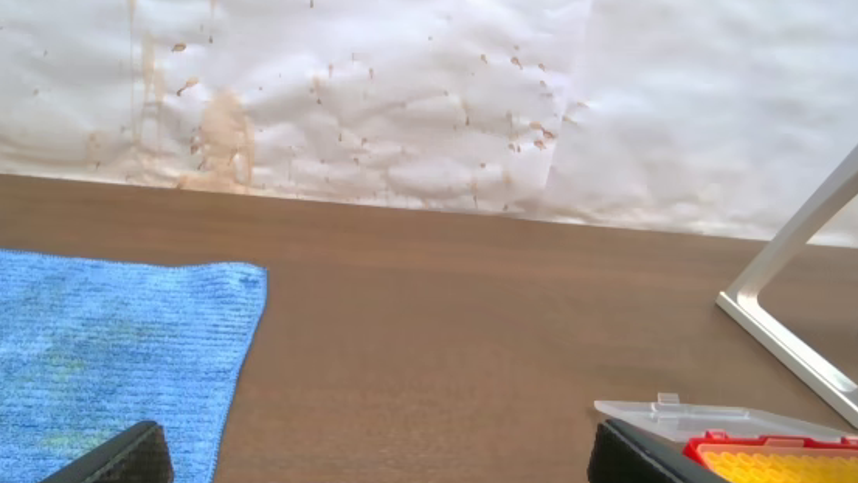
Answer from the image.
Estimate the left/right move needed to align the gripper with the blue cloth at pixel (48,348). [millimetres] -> Close to 229 mm left.
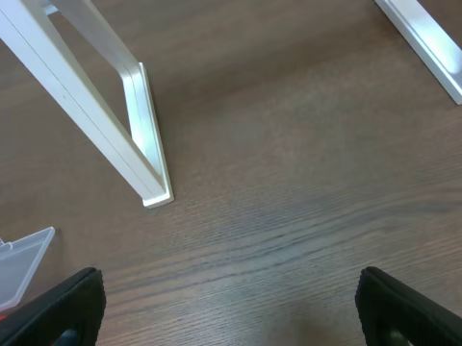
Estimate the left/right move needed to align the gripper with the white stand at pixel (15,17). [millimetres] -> Close to 105 mm left.
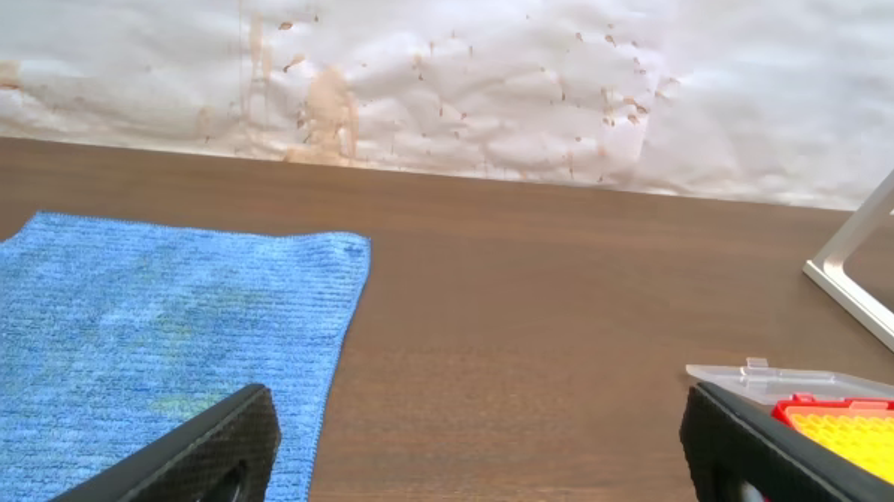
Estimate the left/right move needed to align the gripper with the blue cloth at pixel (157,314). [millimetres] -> Close to 232 mm left.
